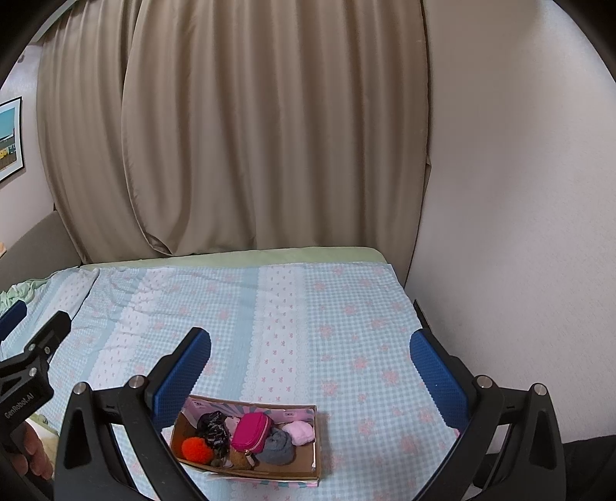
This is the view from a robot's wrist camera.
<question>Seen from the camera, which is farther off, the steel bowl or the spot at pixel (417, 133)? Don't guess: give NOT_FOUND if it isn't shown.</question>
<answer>NOT_FOUND</answer>
<question>orange pompom visible? Reply YES or NO.</question>
<answer>YES</answer>
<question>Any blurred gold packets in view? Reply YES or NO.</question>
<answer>NO</answer>
<question>How far into the scene is the spot at pixel (320, 195), counting from the camera, in cm?</question>
<answer>104.3</answer>
<question>Could you estimate how far the magenta zip pouch is from the camera, in cm? Don't guess: give NOT_FOUND if it isn't shown.</question>
<answer>38.5</answer>
